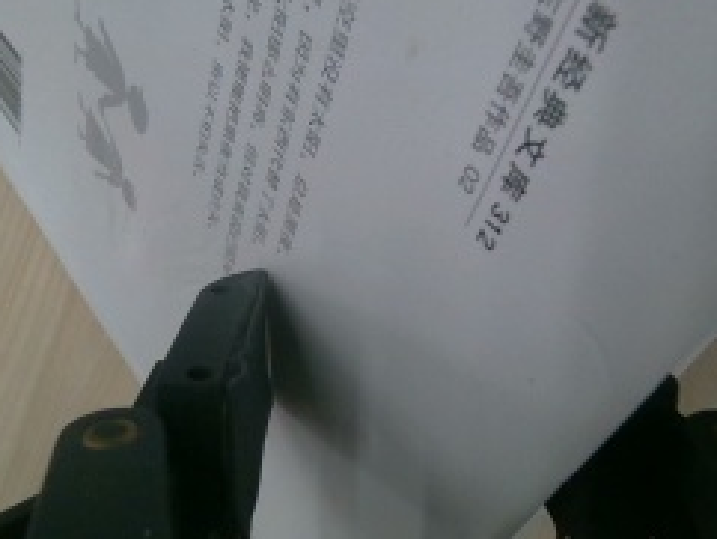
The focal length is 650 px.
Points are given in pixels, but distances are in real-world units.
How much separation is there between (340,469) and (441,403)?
0.025 meters

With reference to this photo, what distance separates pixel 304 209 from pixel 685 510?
60mm

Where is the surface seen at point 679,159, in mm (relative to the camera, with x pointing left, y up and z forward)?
(-29, 10, 60)

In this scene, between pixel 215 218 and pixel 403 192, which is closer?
pixel 403 192

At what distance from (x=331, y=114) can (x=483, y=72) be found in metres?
0.024

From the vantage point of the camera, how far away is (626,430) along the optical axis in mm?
75

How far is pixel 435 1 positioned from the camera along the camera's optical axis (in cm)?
7.4

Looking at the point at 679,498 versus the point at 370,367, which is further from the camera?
the point at 370,367

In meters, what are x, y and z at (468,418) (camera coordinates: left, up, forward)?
(-0.013, -0.018, 0.079)

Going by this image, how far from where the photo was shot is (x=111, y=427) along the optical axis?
69 mm

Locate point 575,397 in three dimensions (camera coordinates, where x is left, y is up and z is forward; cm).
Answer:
(-2.3, -1.4, 7.0)

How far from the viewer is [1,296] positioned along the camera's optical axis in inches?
9.72

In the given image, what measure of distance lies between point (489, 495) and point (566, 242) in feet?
0.109

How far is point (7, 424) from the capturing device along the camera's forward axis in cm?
23.8

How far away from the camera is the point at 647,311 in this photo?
0.209 feet

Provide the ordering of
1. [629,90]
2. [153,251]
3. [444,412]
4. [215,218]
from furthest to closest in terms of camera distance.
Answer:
1. [153,251]
2. [215,218]
3. [444,412]
4. [629,90]

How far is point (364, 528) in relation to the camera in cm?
9.6

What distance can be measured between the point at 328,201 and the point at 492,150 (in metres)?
0.028

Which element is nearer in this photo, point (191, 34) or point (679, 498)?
point (679, 498)

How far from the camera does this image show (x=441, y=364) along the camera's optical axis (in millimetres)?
81

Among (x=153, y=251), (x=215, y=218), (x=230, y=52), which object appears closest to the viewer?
(x=230, y=52)

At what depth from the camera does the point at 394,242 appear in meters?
0.084
